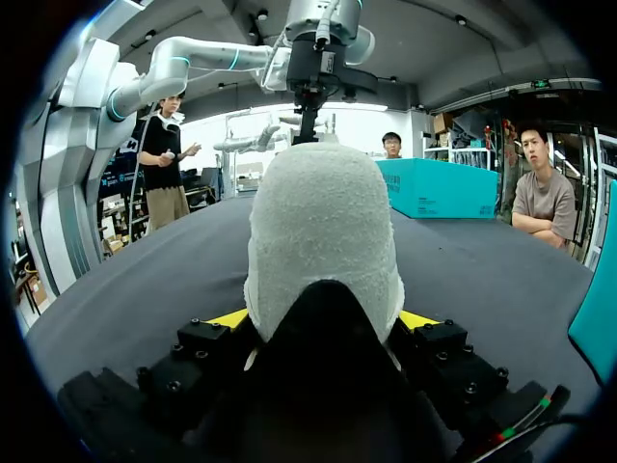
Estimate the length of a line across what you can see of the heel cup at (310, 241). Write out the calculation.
Real size ~ 6.0 cm
Endpoints: (249, 241), (395, 242)
Size in pixels = sqrt((395 - 249)**2 + (242 - 241)**2) = 146 px
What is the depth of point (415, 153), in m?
4.416
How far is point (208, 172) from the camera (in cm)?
203.3
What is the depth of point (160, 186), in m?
1.126
